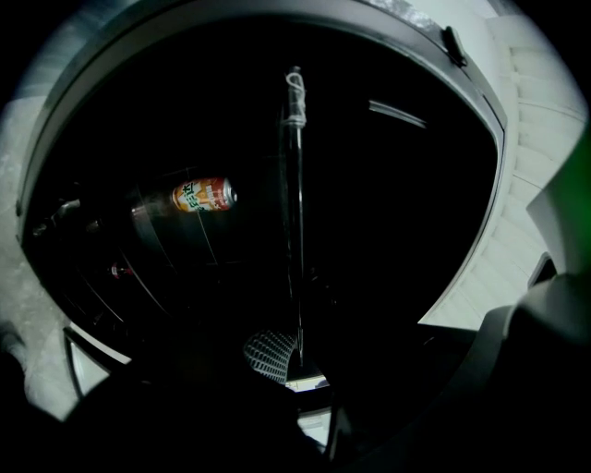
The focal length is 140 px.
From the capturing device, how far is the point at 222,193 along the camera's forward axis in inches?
8.11

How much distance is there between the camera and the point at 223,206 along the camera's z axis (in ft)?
0.721

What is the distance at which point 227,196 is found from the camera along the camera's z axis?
213 millimetres

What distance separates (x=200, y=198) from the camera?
0.659 ft

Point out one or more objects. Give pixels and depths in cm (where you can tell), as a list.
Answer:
- fridge (396, 184)
- shelf (296, 231)
- can (203, 196): 20.0 cm

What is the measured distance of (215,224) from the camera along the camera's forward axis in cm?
30.0

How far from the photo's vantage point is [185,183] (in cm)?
19.7

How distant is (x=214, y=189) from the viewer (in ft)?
0.659
